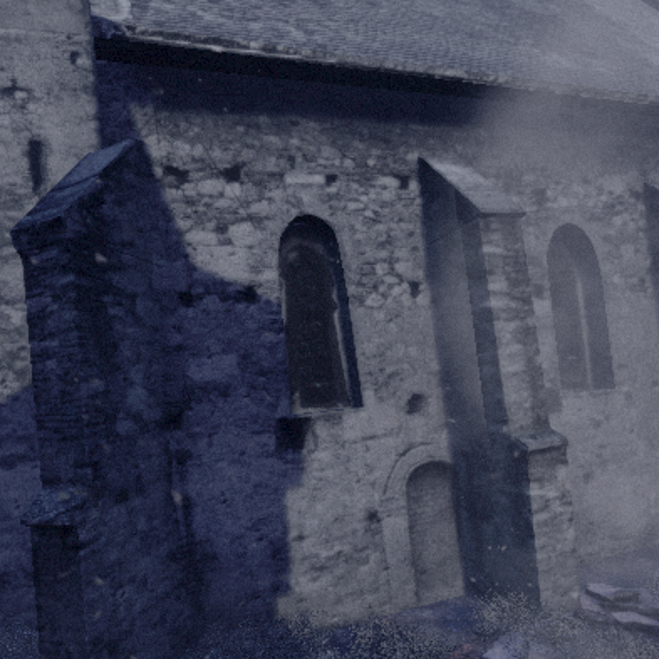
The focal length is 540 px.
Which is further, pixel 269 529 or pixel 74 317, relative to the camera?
pixel 269 529

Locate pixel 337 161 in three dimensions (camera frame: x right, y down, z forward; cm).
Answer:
(11, -220, 758)

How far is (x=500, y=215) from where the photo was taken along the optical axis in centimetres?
685

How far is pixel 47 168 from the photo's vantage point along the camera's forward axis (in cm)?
860

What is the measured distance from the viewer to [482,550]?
6.98 m

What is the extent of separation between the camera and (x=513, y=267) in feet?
22.5

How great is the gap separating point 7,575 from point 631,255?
35.9ft

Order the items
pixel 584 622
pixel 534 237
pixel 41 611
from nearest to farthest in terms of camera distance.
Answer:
pixel 41 611 < pixel 584 622 < pixel 534 237

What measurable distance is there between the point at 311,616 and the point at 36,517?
10.4ft

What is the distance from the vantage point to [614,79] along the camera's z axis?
32.8 ft

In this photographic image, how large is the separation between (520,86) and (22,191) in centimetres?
748

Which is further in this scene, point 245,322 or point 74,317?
point 245,322

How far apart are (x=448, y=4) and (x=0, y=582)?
12.5 m

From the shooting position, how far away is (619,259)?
9.09m

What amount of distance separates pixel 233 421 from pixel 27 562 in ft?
13.4

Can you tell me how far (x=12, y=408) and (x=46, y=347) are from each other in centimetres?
336

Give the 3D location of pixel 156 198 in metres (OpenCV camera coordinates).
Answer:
(-2.08, -1.53, 6.67)

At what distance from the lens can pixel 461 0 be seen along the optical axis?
37.4ft

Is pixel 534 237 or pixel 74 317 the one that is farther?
pixel 534 237

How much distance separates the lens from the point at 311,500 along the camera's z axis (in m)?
6.71

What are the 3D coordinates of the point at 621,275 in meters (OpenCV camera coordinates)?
(4.78, -0.82, 9.05)

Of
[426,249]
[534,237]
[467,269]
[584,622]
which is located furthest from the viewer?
[534,237]

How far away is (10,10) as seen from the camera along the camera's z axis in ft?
29.0
